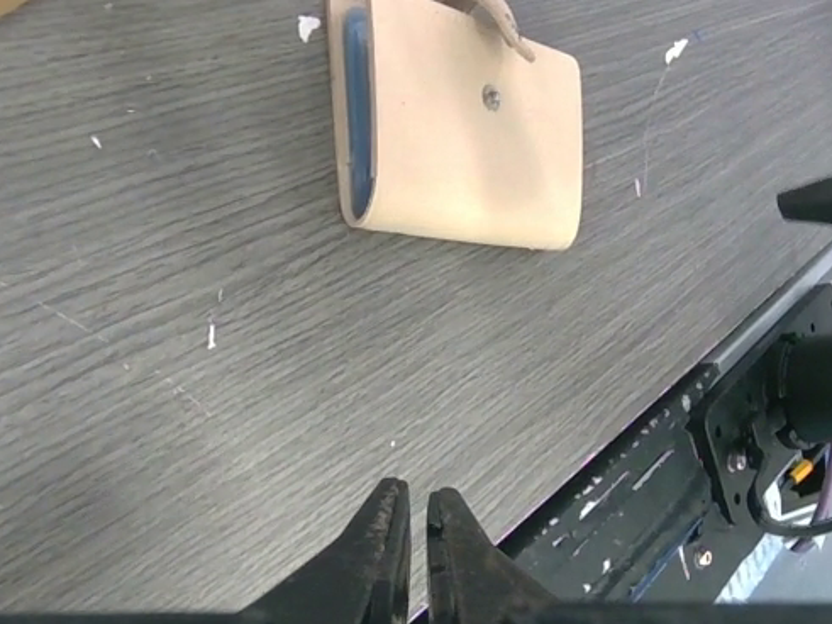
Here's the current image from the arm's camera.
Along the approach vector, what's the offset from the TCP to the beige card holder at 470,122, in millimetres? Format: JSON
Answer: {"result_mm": 151}
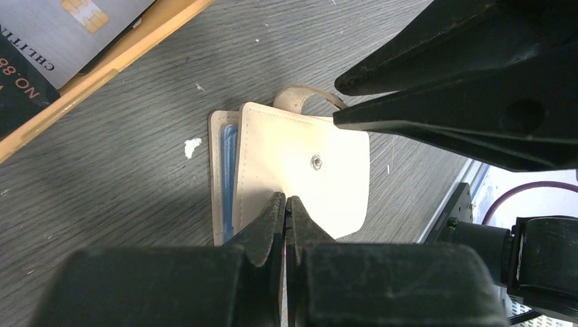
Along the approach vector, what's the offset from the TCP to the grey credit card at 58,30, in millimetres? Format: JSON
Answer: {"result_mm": 8}
